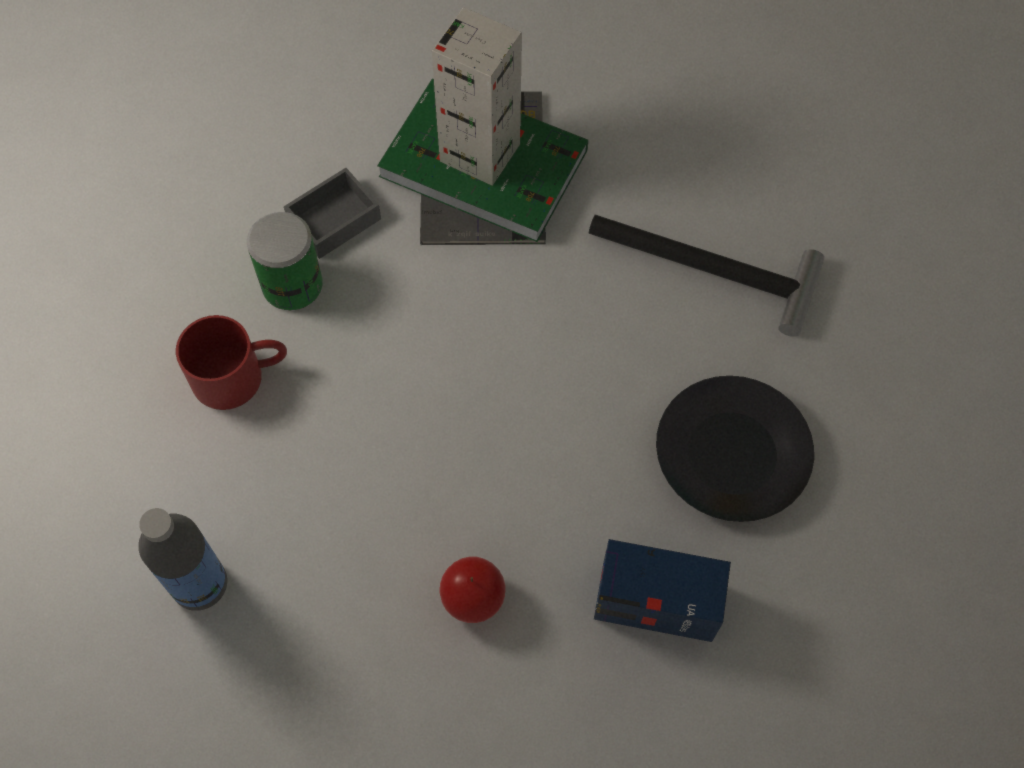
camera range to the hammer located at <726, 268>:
1.57 m
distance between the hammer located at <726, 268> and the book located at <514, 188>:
0.28 m
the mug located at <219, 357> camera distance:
1.53 m
